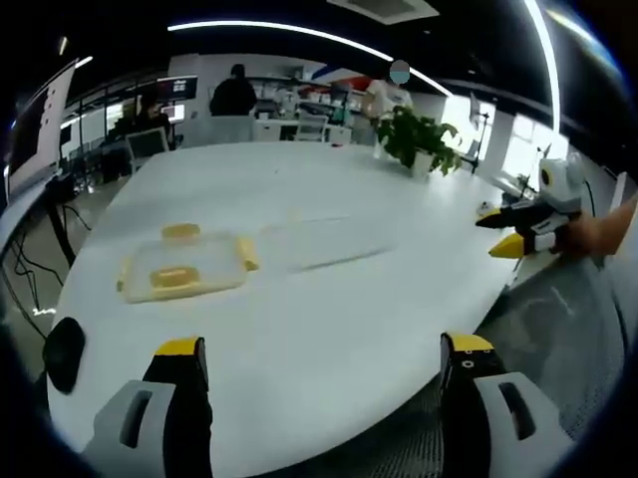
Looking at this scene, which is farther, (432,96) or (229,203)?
(432,96)

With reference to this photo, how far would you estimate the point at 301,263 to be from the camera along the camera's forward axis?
0.281 meters

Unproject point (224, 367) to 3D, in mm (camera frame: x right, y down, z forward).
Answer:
(-87, 112, 147)

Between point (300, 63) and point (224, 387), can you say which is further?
point (300, 63)

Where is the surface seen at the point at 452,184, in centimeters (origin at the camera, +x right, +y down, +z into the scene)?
(63.5, -27.7, 89.1)

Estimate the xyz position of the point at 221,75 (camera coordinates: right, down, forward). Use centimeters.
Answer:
(-198.6, -320.3, 280.2)

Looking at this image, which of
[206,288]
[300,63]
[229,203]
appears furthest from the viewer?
[300,63]

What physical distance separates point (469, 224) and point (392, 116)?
1.847ft

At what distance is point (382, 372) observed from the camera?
165 millimetres

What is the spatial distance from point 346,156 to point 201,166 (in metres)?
0.635

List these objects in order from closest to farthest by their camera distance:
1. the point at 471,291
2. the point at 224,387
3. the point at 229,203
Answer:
the point at 224,387, the point at 471,291, the point at 229,203

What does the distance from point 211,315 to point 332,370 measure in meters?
0.133

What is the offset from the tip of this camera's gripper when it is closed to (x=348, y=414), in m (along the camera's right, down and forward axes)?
(0.022, 0.092, 0.005)

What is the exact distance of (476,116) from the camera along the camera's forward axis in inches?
60.24

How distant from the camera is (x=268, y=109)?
3710mm

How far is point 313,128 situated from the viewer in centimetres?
286.0

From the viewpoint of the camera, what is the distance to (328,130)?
9.665 feet

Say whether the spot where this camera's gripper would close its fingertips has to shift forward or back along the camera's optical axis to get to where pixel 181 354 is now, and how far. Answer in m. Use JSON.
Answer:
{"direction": "back", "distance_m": 0.053}

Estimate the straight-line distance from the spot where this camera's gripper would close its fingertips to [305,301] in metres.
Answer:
0.107

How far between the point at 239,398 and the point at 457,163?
3.271ft

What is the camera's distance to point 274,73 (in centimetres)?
346.5

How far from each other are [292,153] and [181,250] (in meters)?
0.701

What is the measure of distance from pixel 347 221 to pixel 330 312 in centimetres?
21.0

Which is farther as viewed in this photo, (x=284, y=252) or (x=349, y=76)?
(x=349, y=76)

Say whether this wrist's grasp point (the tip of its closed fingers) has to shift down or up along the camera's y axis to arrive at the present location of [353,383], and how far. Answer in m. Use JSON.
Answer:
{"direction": "down", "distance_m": 0.076}

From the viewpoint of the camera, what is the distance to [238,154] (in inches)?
29.73

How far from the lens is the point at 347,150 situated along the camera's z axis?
3.603 feet
